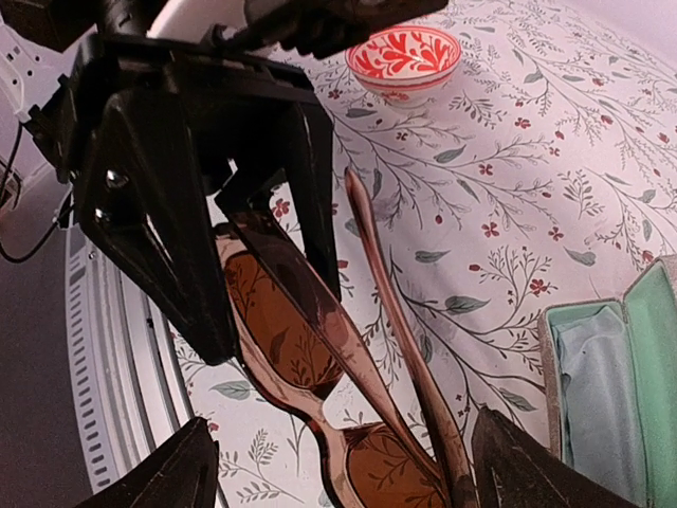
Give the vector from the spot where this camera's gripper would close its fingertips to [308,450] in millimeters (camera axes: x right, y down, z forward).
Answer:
(-22, 77, 118)

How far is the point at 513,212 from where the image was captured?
266 mm

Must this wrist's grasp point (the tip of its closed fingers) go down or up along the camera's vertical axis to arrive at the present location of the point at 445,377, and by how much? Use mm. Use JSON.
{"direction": "down", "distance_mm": 29}

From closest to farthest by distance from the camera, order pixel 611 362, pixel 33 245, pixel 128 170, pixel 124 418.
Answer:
1. pixel 128 170
2. pixel 611 362
3. pixel 124 418
4. pixel 33 245

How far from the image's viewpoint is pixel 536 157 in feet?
0.943

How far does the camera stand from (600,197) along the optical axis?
0.254 meters

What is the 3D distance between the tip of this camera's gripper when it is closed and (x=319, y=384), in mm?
19

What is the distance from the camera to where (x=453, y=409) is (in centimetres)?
20.6

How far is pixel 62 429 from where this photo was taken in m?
0.243

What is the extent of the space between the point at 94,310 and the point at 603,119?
1.847 feet

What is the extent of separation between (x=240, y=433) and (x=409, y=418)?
0.117 meters

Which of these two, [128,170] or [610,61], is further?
[610,61]

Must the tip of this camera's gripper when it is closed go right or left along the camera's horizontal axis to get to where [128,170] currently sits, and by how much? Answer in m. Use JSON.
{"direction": "left", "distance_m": 0.059}

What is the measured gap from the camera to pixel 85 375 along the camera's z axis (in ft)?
0.878

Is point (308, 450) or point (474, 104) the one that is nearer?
point (308, 450)

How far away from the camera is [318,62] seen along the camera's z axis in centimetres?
42.9

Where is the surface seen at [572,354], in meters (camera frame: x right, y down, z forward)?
(0.152, 0.067, 0.196)

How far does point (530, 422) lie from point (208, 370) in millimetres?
230

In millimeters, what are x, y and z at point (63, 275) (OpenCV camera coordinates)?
(-324, 28, 338)

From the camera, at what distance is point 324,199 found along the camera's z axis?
5.32 inches

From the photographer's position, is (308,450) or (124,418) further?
(124,418)

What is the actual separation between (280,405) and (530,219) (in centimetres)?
24.3

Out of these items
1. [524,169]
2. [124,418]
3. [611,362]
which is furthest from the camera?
[524,169]

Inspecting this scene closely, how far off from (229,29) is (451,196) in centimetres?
22.6

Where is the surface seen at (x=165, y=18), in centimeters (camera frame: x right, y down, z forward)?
(-5.5, -7.3, 8.8)

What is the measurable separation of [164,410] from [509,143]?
1.233 feet

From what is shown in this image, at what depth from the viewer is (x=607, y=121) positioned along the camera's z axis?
0.292 meters
